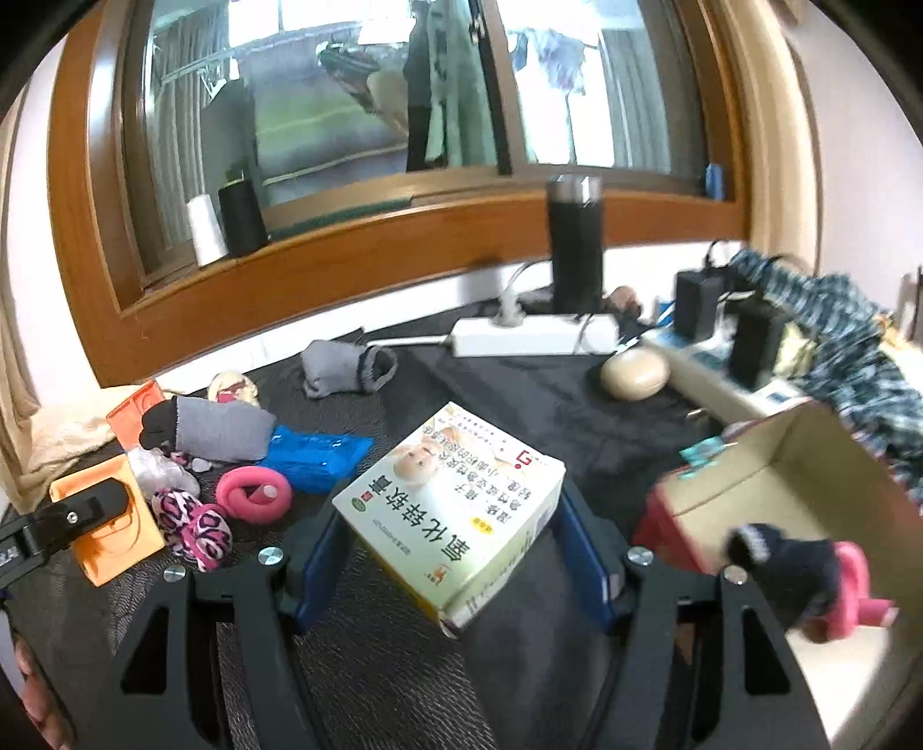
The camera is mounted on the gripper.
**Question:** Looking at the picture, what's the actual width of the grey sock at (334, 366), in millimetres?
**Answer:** 48 mm

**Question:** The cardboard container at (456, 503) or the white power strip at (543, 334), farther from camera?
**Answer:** the white power strip

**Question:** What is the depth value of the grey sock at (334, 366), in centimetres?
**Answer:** 33.5 cm

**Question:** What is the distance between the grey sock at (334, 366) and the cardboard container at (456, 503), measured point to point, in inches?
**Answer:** 11.0 in

